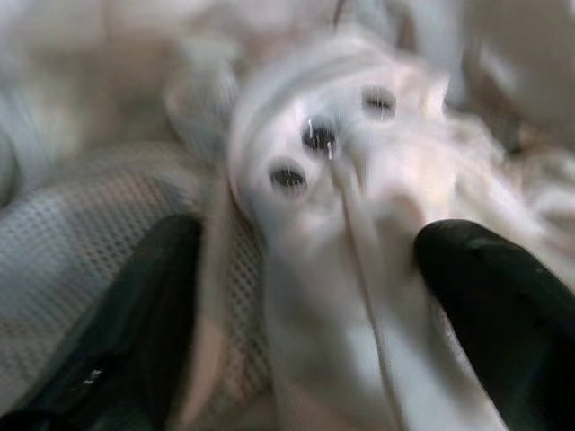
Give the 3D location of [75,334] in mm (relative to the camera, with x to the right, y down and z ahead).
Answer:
(-32, 19, 56)

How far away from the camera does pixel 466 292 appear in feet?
0.253

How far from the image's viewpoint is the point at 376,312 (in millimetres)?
82

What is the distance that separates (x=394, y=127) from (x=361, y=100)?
0.044 feet

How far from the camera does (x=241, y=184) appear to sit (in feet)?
0.310

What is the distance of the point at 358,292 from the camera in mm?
84

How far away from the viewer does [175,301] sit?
7.2 centimetres

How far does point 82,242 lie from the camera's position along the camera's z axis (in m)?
0.095

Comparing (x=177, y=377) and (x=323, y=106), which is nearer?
(x=177, y=377)

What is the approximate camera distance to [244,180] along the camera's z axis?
0.310 ft

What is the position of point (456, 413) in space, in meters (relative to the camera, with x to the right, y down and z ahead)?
(0.033, 0.040, 0.071)

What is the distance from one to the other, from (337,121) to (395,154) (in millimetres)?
20

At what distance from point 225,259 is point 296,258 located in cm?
1.7

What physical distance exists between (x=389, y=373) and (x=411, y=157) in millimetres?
61

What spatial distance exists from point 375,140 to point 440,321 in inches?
2.03

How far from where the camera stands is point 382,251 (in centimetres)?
9.1

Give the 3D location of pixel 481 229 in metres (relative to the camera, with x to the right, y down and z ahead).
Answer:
(0.044, 0.004, 0.083)

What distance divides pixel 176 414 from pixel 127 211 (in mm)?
52

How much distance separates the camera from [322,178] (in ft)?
0.318

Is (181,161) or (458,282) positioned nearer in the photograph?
(458,282)

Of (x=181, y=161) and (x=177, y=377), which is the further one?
(x=181, y=161)
